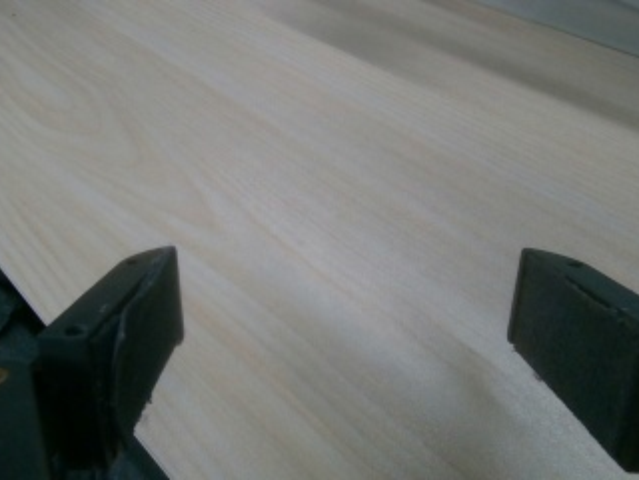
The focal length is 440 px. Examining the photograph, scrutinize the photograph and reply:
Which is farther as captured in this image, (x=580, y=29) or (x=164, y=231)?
(x=580, y=29)

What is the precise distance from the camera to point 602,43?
17.8 cm

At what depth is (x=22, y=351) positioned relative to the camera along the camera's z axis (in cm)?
23.6

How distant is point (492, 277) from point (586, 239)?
33 mm

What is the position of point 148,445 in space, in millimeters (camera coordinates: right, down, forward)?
(-50, 60, 124)

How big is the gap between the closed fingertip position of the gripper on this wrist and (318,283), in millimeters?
31

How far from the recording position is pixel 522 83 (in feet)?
0.57

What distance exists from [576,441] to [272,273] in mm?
98

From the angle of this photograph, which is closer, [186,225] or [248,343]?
[248,343]

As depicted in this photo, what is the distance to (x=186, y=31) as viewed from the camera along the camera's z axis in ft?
0.69

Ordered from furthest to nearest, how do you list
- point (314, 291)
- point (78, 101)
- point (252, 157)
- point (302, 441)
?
point (78, 101)
point (252, 157)
point (314, 291)
point (302, 441)

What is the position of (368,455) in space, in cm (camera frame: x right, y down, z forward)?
(1.3, 5.8, 11.8)

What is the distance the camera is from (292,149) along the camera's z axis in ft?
0.56

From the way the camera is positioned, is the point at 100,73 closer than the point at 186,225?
No

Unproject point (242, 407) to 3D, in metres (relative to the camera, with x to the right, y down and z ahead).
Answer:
(-0.023, 0.049, 0.127)

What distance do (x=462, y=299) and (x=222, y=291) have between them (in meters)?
0.08

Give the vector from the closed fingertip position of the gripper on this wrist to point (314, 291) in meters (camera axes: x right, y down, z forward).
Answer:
(-0.007, 0.010, 0.029)

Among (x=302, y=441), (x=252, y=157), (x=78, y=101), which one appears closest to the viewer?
(x=302, y=441)

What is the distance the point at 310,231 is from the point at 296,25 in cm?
11.1

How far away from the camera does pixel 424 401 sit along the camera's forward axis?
4.84 inches

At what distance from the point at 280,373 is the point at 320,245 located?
0.145 feet

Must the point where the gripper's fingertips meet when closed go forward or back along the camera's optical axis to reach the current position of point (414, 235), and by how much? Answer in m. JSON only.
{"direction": "forward", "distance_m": 0.035}

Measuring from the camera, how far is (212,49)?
203mm

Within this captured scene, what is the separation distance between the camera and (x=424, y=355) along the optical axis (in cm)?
12.9

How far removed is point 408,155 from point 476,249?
0.04m

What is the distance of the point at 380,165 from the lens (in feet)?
0.53

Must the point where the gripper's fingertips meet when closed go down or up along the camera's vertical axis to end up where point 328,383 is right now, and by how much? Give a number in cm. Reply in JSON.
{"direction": "down", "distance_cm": 3.6}
